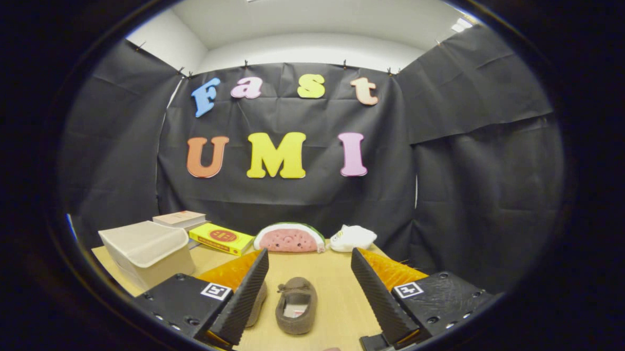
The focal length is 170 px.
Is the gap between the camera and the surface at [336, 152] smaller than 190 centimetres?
yes
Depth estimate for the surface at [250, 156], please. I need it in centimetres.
99.4 centimetres
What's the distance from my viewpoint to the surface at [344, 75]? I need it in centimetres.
105.0 centimetres
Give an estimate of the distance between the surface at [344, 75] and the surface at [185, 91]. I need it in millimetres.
1336 millimetres
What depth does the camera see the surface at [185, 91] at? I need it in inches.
37.3 inches
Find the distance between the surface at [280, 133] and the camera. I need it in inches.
39.8 inches
